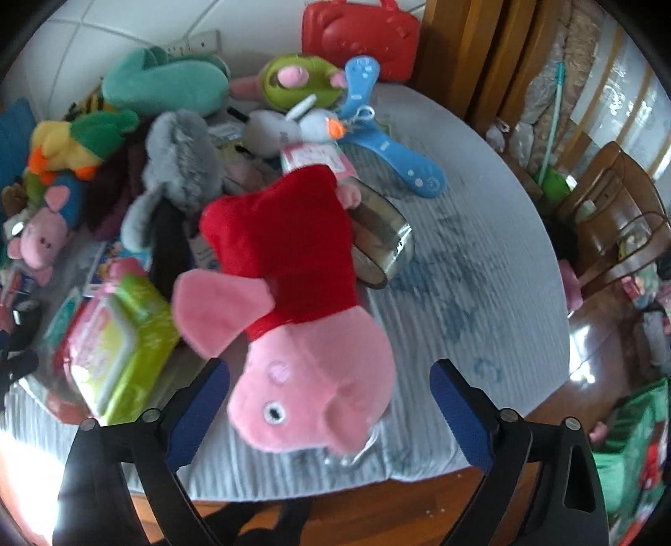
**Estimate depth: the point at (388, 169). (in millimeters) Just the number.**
321

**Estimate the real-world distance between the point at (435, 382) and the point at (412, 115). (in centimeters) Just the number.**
52.1

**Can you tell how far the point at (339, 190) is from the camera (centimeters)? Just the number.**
17.4

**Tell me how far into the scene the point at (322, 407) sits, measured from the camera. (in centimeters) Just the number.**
12.3

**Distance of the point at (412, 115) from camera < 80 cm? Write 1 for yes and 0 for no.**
1

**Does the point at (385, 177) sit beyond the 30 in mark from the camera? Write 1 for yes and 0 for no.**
0

